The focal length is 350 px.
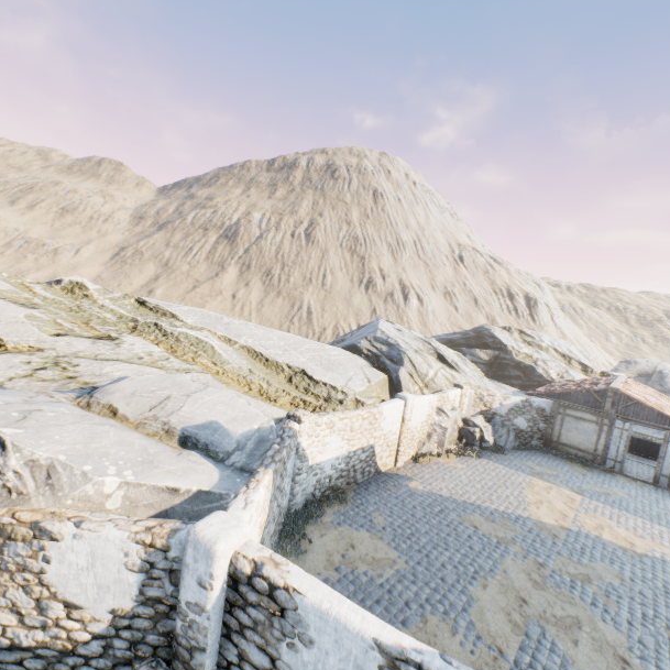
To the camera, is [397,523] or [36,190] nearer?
[397,523]

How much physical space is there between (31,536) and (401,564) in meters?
8.31

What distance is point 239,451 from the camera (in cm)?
893

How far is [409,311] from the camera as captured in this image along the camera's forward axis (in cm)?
5230

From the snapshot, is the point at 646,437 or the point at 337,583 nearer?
the point at 337,583

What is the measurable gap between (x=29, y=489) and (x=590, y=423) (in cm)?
2395

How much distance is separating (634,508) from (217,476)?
17.5 meters

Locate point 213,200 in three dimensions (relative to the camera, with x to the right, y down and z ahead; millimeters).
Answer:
(-24940, -27687, 73004)

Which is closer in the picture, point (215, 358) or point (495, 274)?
point (215, 358)

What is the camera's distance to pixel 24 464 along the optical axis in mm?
5391

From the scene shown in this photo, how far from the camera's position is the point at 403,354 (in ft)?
68.3

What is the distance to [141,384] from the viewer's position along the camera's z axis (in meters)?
9.16

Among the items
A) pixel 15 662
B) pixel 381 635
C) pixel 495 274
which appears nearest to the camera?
pixel 381 635

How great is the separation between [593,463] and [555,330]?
150 ft

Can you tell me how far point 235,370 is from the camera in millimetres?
14709

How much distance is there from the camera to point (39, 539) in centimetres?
511

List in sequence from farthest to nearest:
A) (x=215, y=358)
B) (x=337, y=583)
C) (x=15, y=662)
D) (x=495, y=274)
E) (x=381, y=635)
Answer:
(x=495, y=274), (x=215, y=358), (x=337, y=583), (x=15, y=662), (x=381, y=635)

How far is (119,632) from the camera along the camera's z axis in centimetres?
518

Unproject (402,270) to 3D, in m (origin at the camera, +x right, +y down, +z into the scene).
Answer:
(11.49, -11.10, 60.44)

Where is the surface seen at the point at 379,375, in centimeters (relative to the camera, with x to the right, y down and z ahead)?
(251, 232, 2001)

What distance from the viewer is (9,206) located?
216ft

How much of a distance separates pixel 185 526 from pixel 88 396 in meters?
4.94

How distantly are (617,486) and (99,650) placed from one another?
21.1 m
